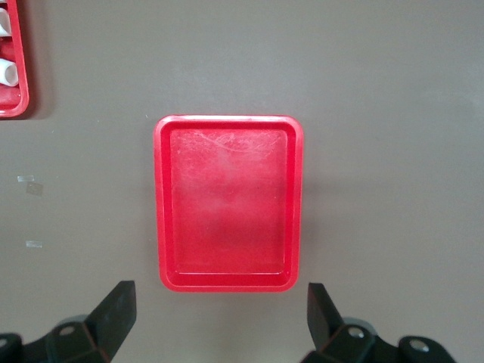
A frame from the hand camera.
the tray near (162, 204)_width: 267 mm
the tray near (162, 204) depth (from camera): 538 mm
